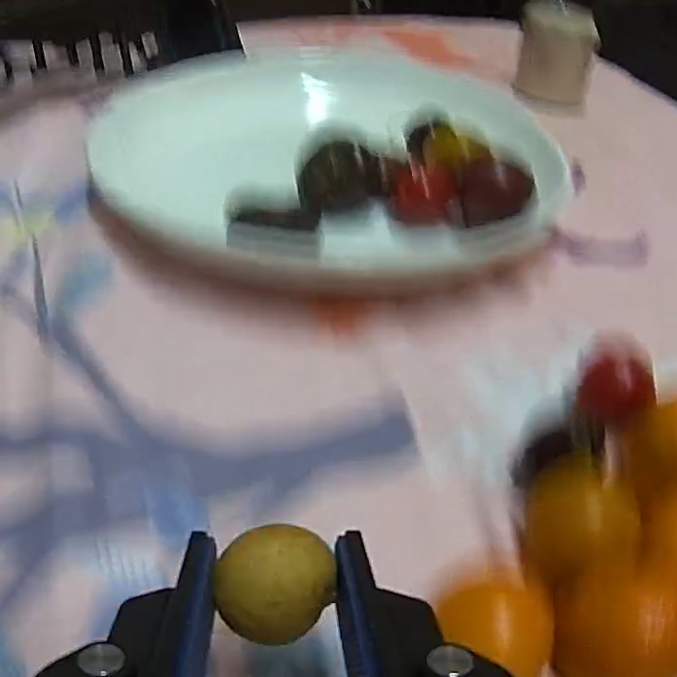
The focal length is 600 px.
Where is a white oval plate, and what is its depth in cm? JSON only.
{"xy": [199, 132], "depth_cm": 34.1}
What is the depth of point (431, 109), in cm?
35.7
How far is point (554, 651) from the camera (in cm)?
13.2
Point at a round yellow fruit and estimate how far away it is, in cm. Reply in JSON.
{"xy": [274, 579], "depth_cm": 10.6}
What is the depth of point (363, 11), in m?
1.023
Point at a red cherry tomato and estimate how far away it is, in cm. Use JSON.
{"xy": [614, 390], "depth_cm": 19.0}
